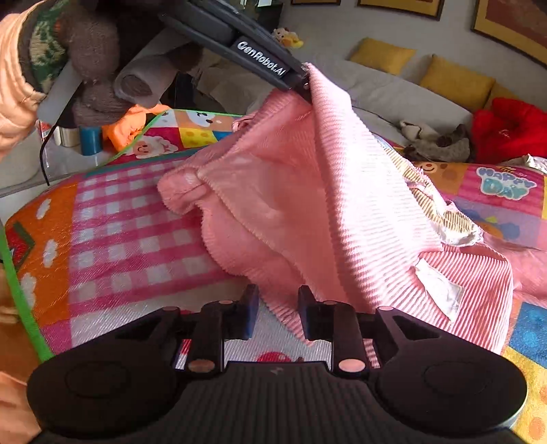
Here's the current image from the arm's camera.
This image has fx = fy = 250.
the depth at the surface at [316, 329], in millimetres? It's about 96 mm away.
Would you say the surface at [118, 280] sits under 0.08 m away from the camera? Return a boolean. False
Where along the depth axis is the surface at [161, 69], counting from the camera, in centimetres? The depth is 11.7 cm.
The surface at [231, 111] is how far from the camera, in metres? It's roughly 1.310 m from the lens.
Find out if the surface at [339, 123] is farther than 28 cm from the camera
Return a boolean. False
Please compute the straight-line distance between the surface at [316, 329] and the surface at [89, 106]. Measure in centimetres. I'd say 17.5 cm.
